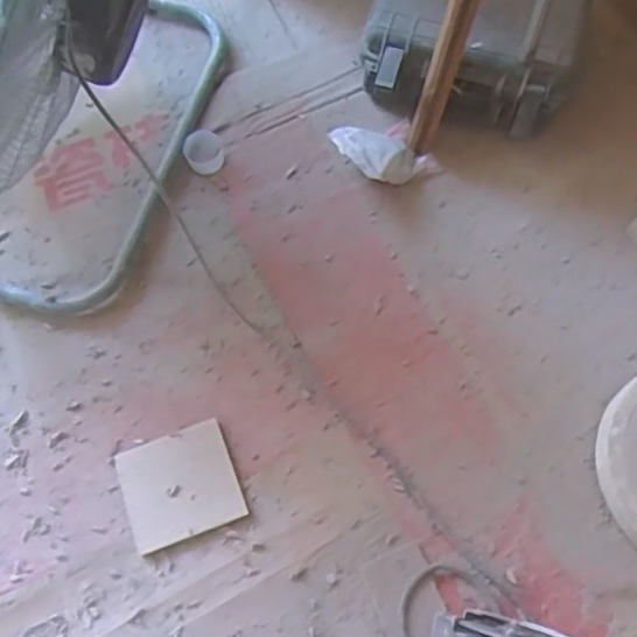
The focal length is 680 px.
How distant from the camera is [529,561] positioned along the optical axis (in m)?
0.770

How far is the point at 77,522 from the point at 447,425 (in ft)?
1.468

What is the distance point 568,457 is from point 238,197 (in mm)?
539

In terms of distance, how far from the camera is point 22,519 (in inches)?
30.45

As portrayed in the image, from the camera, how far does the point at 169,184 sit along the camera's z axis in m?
0.920

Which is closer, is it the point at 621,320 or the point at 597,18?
the point at 621,320

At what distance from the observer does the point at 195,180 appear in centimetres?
93.4

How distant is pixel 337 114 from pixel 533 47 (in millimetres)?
277

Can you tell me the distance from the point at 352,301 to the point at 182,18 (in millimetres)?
535

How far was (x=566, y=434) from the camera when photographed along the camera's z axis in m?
0.820

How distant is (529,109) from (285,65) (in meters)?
0.363

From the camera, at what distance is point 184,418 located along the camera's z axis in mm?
820

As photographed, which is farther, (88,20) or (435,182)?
(435,182)

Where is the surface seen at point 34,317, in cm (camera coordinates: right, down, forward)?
(-35.9, -0.1, 85.5)

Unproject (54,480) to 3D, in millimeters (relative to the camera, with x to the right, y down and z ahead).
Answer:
(-308, 188, 790)

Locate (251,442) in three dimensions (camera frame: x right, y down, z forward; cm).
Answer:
(-8.0, 14.9, 81.0)

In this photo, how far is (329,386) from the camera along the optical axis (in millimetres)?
838

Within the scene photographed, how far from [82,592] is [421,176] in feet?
2.193

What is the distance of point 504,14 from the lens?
33.10 inches

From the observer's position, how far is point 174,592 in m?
0.750

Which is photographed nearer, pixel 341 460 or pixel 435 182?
pixel 341 460

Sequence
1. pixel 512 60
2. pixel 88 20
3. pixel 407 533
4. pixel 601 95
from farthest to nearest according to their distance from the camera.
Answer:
pixel 601 95
pixel 512 60
pixel 407 533
pixel 88 20

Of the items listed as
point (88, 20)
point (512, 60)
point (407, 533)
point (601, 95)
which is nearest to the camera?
point (88, 20)
